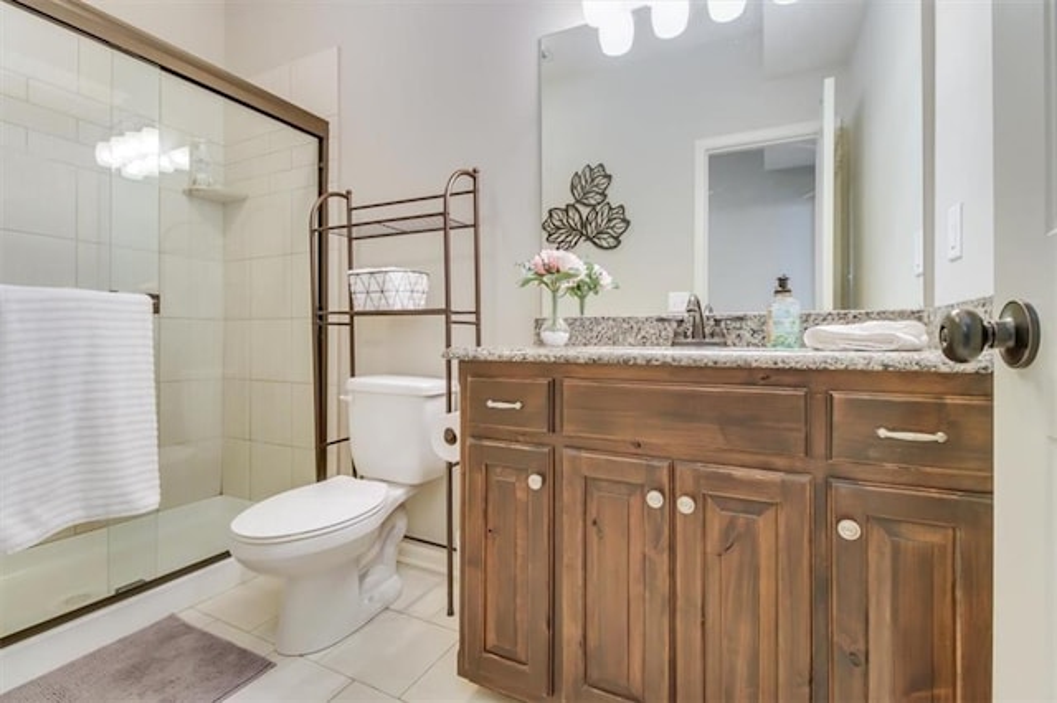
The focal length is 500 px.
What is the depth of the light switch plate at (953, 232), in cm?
111.4
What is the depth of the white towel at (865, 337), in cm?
108.9
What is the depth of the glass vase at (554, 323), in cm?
157.6
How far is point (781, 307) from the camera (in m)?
1.36
